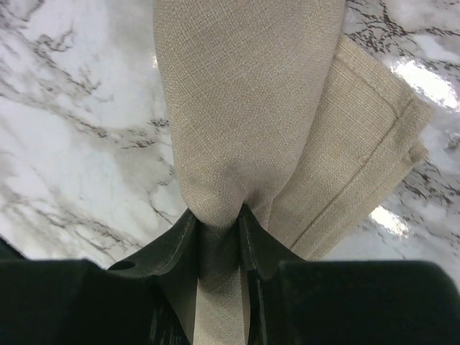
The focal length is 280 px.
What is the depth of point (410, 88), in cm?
11.3
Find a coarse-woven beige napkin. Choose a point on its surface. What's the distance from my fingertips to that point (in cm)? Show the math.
Where the fingertips would meet: pixel (220, 211), depth ≈ 14.9 cm
Coarse-woven beige napkin: pixel (295, 127), depth ≈ 11.2 cm
Forward = object depth - fingertip depth = 11.2 - 14.9 = -3.7 cm
Right of the fingertips ≈ 3.1 cm
Down from the fingertips ≈ -3.8 cm
Total distance = √(forward² + right² + down²) = √((-3.7)² + 3.1² + (-3.8)²) = 6.1 cm
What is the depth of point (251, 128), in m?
0.110
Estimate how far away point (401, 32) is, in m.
0.108
